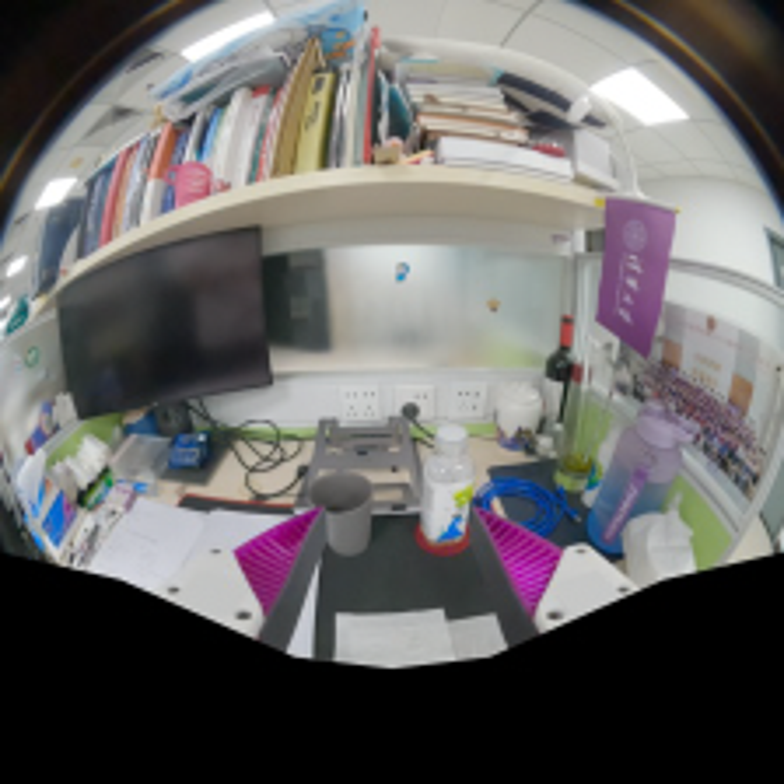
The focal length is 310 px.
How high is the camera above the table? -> 36.3 cm.
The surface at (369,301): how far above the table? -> 30.0 cm.
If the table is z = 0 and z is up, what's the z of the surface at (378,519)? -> 0.0 cm.
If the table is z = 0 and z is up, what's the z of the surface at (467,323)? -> 25.2 cm.
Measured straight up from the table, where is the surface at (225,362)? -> 21.5 cm.
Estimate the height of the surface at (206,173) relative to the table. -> 55.1 cm.
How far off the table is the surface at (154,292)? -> 38.5 cm.
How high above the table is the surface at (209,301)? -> 34.1 cm.
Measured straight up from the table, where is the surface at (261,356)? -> 21.6 cm.
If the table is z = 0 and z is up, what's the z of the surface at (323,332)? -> 24.0 cm.
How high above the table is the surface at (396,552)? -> 0.0 cm.
